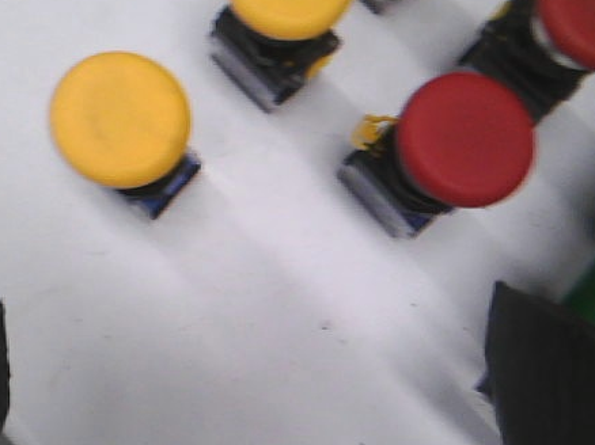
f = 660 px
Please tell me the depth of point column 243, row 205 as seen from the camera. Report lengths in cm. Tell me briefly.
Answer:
Close to 25 centimeters.
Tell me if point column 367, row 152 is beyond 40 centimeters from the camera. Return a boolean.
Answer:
False
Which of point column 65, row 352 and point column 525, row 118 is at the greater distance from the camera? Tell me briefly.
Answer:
The farther one is point column 65, row 352.
